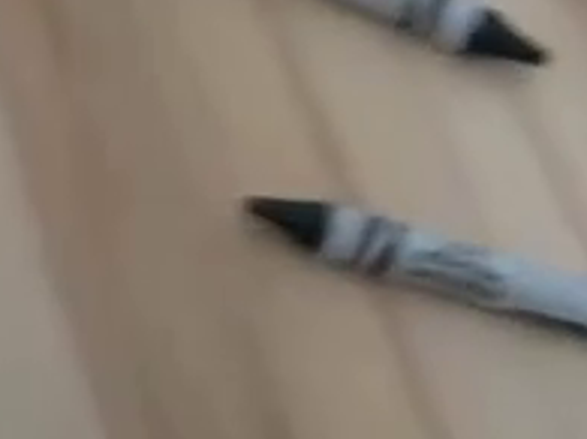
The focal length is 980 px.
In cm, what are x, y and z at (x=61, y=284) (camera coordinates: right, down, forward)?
(-3.6, 1.0, 14.8)

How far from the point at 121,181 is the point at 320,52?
0.143 ft

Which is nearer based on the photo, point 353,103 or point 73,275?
point 73,275

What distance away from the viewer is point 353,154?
0.557 ft

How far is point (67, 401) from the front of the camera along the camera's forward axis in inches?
5.55

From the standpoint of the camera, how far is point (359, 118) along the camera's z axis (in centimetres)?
17.3

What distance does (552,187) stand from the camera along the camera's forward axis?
17.6 cm

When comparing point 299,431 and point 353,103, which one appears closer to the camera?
point 299,431

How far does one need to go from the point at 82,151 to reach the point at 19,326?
3.1 cm

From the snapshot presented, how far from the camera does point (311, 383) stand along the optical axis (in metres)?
0.151

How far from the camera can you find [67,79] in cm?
16.3

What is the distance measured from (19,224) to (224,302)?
0.034 metres

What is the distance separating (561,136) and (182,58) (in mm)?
68

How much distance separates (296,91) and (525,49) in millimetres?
41

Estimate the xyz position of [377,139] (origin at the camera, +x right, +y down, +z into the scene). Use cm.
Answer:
(1.4, -1.3, 17.2)

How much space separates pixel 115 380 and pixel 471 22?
0.088 m

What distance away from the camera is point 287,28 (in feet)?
0.580

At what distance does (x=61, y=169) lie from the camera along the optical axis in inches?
6.14

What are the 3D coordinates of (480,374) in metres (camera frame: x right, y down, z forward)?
(0.029, 0.025, 0.159)

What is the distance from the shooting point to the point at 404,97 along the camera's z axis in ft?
0.580
